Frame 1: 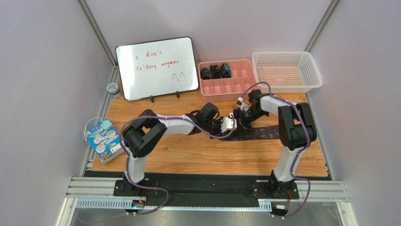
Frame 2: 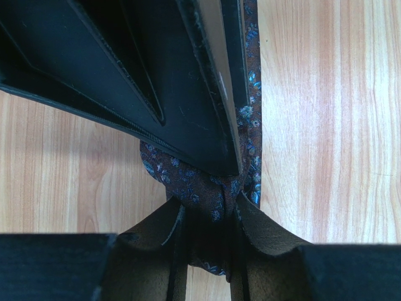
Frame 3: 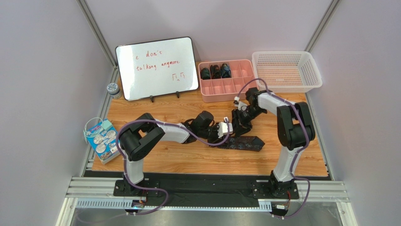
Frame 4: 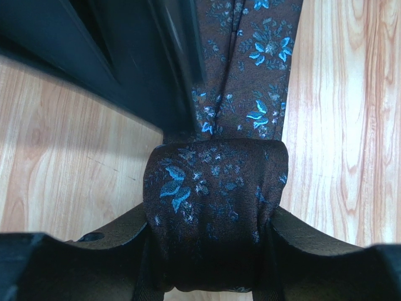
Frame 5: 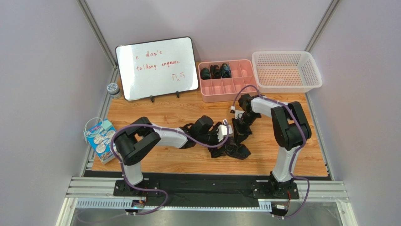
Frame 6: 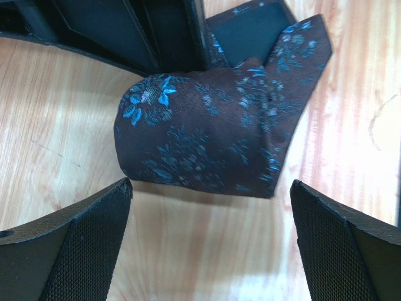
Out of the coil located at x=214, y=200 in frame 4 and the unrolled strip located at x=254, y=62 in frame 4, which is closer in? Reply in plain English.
The coil is the nearer one.

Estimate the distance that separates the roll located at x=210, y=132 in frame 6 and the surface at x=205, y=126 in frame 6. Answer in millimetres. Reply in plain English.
Around 3 mm, point to point.

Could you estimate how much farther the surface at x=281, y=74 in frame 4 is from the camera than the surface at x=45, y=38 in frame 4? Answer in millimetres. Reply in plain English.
By about 62 mm.

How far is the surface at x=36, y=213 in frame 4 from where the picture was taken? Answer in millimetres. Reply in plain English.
Roughly 157 mm from the viewpoint.

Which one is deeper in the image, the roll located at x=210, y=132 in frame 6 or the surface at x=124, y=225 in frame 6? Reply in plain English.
The surface at x=124, y=225 in frame 6 is more distant.

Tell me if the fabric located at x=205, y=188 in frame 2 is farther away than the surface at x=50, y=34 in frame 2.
yep

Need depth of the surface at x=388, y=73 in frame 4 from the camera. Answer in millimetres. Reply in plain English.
Its depth is about 162 mm.

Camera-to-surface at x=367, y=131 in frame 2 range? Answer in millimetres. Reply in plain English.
Roughly 152 mm from the viewpoint.

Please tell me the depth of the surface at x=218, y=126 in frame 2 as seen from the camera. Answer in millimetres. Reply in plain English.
Roughly 88 mm.

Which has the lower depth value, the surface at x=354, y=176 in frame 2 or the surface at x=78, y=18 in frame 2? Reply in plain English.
The surface at x=78, y=18 in frame 2 is the nearer one.

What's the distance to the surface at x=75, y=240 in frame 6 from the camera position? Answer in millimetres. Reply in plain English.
Roughly 89 mm.

